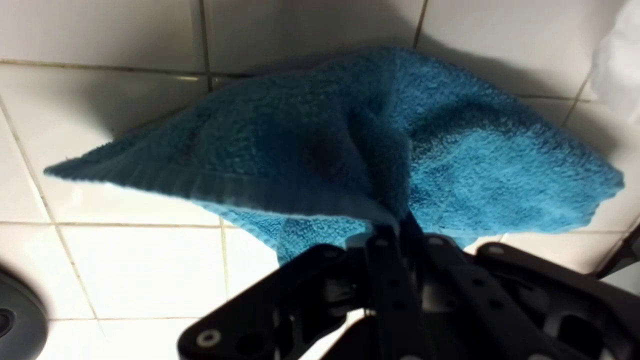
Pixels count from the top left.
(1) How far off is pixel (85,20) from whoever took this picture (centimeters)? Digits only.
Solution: 17.9
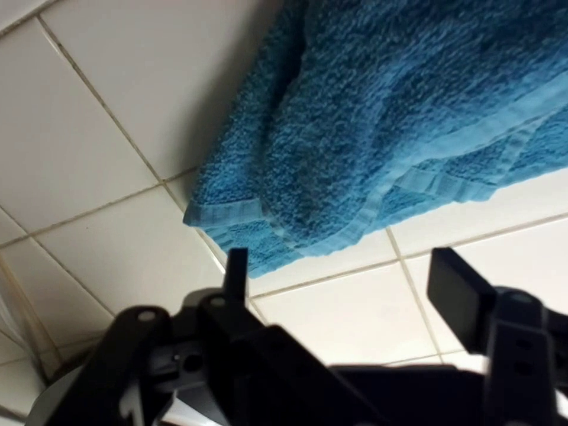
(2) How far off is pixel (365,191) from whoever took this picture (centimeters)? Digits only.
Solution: 21.1
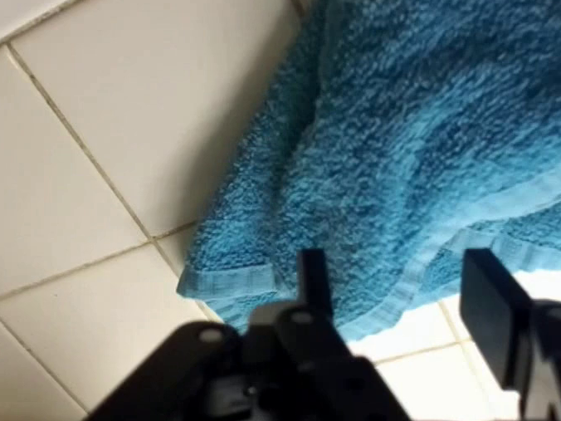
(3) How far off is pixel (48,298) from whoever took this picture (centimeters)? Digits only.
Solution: 32.2
